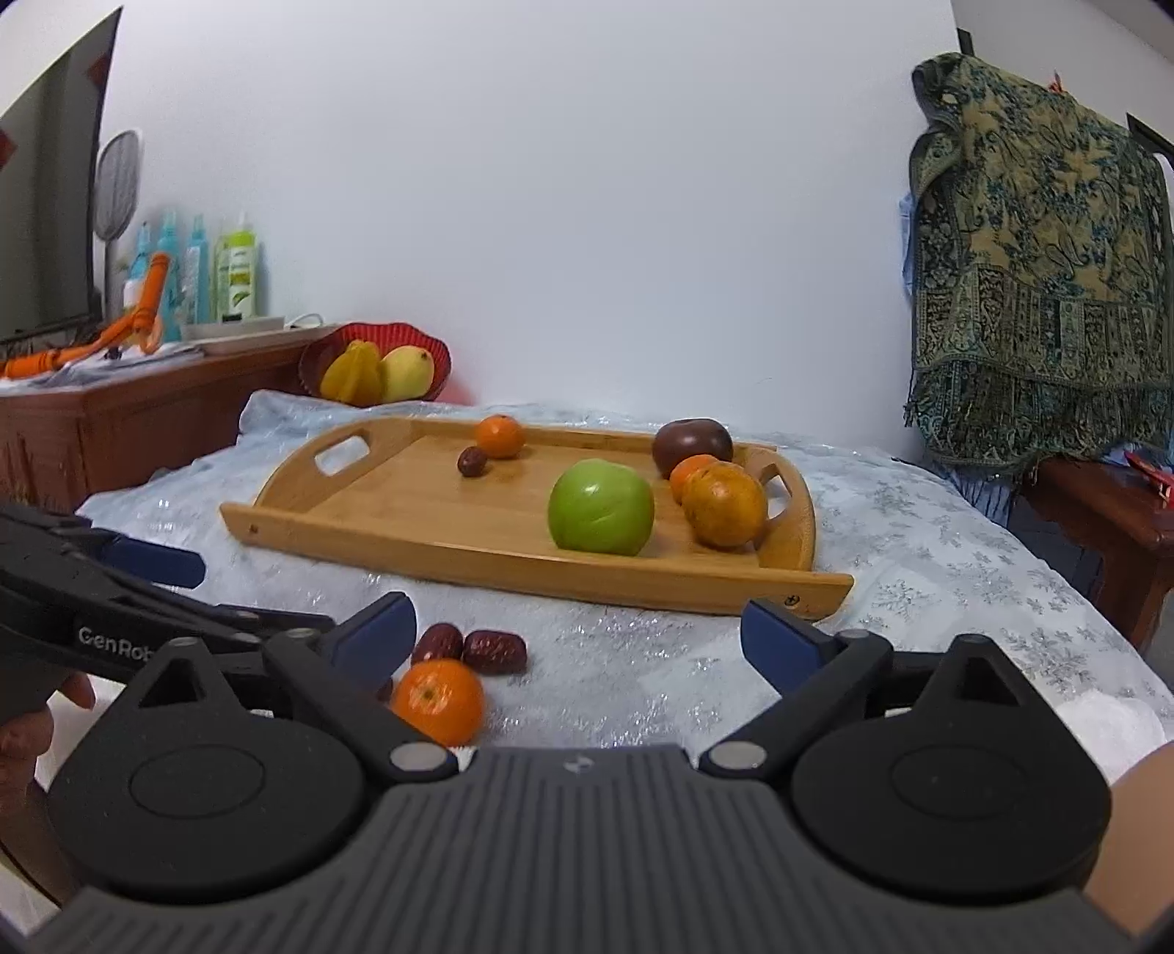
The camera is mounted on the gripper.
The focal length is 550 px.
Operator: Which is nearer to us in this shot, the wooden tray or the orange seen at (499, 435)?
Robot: The wooden tray.
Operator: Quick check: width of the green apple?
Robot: Around 57 mm.
